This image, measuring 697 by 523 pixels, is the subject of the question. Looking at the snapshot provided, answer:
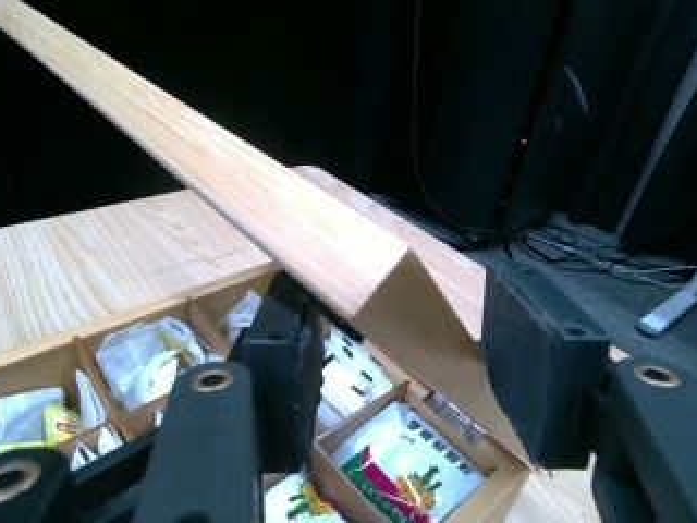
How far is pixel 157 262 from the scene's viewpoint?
1.560ft

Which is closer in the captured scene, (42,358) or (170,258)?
(42,358)

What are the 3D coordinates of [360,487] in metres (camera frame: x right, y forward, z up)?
(0.006, 0.230, -0.110)

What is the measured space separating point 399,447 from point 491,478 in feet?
0.159

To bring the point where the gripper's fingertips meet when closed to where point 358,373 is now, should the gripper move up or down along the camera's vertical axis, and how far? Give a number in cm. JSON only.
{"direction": "down", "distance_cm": 6.3}

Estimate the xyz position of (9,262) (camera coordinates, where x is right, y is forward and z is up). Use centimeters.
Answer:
(-31.7, 45.0, -0.1)

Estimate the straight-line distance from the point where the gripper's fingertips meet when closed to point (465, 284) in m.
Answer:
0.409

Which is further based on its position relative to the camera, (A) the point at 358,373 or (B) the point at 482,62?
(B) the point at 482,62

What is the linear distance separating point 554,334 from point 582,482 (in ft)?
1.039

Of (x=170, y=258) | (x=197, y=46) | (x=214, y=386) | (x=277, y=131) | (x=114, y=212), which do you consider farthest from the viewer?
(x=277, y=131)

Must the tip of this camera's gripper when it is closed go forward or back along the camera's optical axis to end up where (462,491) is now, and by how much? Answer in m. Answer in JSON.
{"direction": "forward", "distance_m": 0.119}

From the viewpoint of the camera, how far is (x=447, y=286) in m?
0.496

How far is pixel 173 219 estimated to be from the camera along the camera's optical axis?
547mm

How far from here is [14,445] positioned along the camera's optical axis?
24.5 cm

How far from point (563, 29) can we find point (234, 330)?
4.979 ft

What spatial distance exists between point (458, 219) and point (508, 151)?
330 mm

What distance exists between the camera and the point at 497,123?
61.71 inches

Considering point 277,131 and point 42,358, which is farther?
point 277,131

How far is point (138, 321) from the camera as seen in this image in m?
0.300

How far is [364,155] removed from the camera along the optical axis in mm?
1626

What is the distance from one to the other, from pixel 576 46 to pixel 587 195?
0.806 meters

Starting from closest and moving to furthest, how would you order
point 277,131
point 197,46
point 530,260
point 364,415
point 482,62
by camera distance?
point 364,415 → point 197,46 → point 277,131 → point 482,62 → point 530,260

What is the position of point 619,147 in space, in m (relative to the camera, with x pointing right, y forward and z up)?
(1.124, 1.916, 0.474)

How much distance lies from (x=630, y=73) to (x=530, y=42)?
640 millimetres

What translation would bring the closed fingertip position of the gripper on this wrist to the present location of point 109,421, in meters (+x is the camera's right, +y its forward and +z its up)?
(-0.129, 0.123, -0.072)

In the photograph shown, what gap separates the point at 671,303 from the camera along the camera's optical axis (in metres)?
1.679

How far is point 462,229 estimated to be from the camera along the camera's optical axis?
1.862 m
